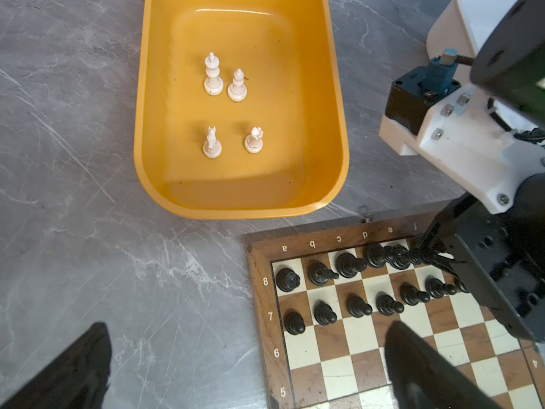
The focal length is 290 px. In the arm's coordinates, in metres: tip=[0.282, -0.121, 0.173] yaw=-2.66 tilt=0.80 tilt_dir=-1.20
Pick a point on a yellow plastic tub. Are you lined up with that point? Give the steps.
Yellow plastic tub: pixel (235, 0)
Spot straight below the gripper: (225, 303)
Error right in the image ≈ 0.005 m
Error up in the image ≈ 0.292 m
Image right, in the arm's axes = (cos(yaw), sin(yaw)) = (cos(-2.66), sin(-2.66)) = (-0.886, -0.463)
Image up, in the arm's axes = (-sin(yaw), cos(yaw)) = (0.463, -0.886)
Move = error right × image right + error up × image up = 0.005 × (-0.886, -0.463) + 0.292 × (0.463, -0.886) = (0.131, -0.261) m
Target = tip + move = (0.282, -0.121) + (0.131, -0.261) = (0.413, -0.382) m
Distance to move = √(0.131² + (-0.261)²) = 0.292 m
Lined up (within 0.02 m)? 0.292 ≥ 0.02, so no
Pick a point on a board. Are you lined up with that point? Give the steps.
Board: pixel (325, 367)
Spot straight below the gripper: (225, 303)
Error right in the image ≈ 0.081 m
Error up in the image ≈ -0.044 m
Image right, in the arm's axes = (cos(yaw), sin(yaw)) = (cos(-2.66), sin(-2.66)) = (-0.886, -0.463)
Image up, in the arm's axes = (-sin(yaw), cos(yaw)) = (0.463, -0.886)
Move = error right × image right + error up × image up = 0.081 × (-0.886, -0.463) + (-0.044) × (0.463, -0.886) = (-0.092, 0.001) m
Target = tip + move = (0.282, -0.121) + (-0.092, 0.001) = (0.190, -0.120) m
Distance to move = √((-0.092)² + 0.001²) = 0.092 m
Lined up (within 0.02 m)? 0.092 ≥ 0.02, so no
